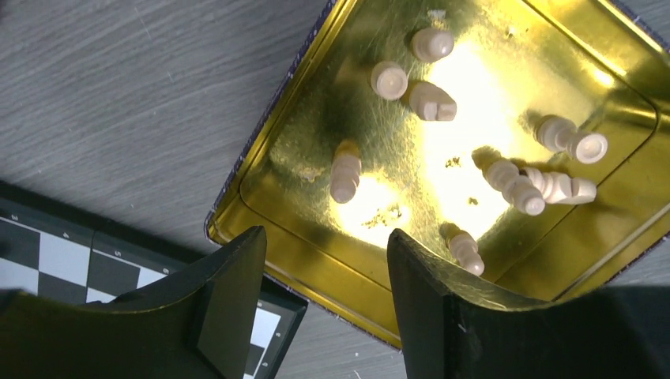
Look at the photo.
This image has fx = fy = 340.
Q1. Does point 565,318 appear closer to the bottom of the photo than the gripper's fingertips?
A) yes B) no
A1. A)

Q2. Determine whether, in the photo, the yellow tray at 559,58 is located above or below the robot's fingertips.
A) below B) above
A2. B)

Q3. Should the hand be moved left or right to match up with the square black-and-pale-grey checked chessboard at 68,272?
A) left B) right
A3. A)

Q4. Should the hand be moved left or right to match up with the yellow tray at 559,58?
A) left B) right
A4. B)

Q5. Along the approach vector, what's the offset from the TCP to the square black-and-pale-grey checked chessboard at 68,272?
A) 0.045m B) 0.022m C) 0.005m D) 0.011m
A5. B)

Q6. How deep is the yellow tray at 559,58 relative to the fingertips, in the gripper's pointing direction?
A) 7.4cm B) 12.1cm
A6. A)

